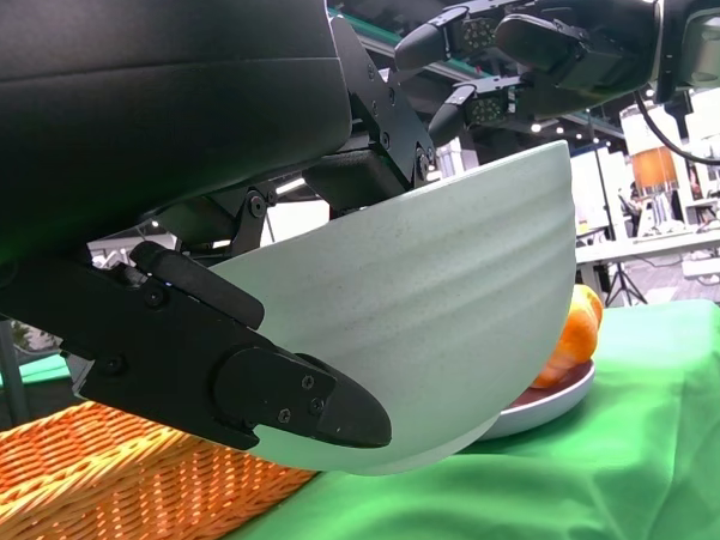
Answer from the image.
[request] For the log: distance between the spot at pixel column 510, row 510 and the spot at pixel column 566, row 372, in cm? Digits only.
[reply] 21.4
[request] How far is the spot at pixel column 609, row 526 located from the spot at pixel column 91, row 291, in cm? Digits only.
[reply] 25.8
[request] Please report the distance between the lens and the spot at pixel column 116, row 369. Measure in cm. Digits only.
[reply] 6.8
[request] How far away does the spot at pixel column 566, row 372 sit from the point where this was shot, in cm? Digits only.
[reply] 43.5
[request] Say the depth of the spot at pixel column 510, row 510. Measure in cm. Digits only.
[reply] 25.5
